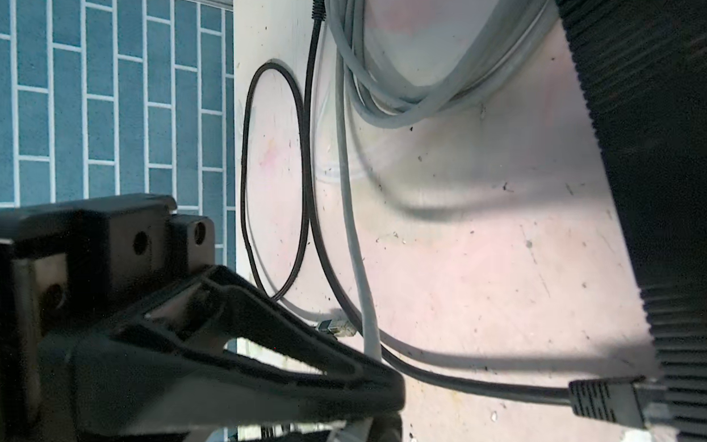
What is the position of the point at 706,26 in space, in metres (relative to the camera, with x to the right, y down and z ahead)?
(0.084, -0.044, 0.097)

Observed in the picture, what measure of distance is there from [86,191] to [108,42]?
0.711ft

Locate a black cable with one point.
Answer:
(609,400)

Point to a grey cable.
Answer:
(352,239)

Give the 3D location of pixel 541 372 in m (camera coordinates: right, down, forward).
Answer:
(0.078, 0.059, 0.162)

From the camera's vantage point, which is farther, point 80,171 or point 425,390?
point 80,171

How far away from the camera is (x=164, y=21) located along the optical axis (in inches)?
24.28

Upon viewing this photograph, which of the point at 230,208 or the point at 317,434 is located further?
the point at 230,208

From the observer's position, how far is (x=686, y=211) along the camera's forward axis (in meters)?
0.10

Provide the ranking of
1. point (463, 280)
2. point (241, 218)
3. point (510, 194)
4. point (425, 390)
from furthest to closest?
point (241, 218)
point (425, 390)
point (463, 280)
point (510, 194)

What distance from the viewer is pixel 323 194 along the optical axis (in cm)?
33.6

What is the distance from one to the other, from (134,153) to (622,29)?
64.4 centimetres

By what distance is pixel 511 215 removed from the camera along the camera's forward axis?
17.4cm

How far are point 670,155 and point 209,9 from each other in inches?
28.19

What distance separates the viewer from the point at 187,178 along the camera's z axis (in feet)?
2.09

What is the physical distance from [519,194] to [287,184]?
0.28 metres

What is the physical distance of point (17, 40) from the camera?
520mm

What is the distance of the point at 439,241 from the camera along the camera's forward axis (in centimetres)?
21.4

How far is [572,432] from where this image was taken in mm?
151
